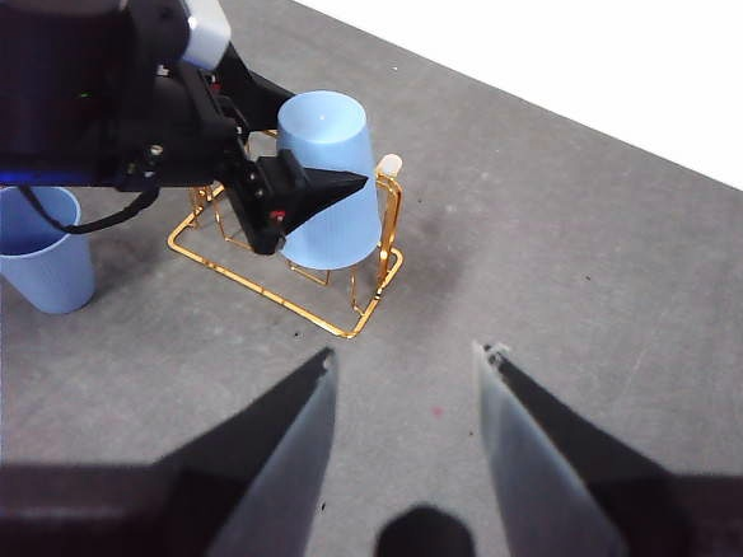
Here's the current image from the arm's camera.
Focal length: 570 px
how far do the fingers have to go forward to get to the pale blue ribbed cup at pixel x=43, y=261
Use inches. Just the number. 12
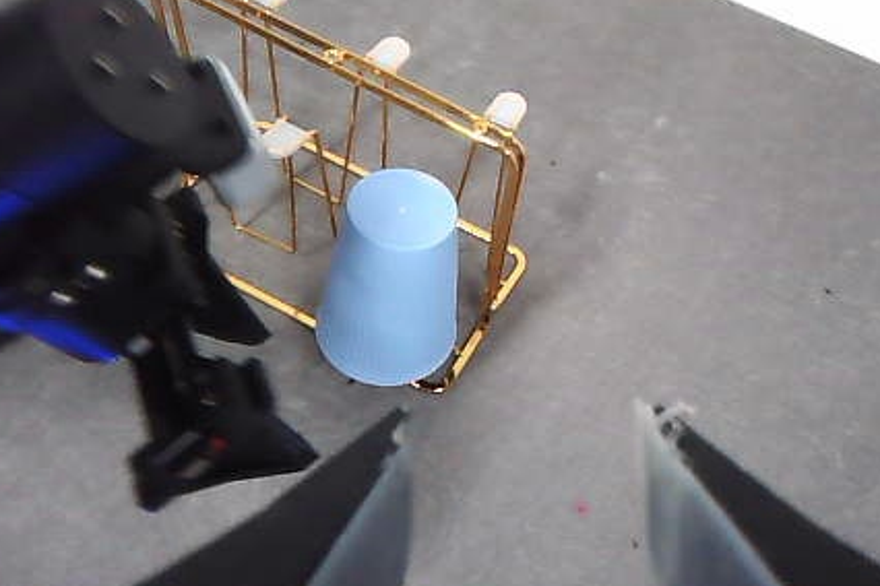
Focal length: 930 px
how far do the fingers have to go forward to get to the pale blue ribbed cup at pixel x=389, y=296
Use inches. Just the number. 12
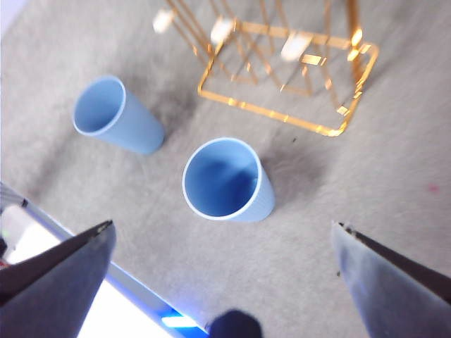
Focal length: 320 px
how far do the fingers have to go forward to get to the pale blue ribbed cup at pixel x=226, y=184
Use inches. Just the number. 9
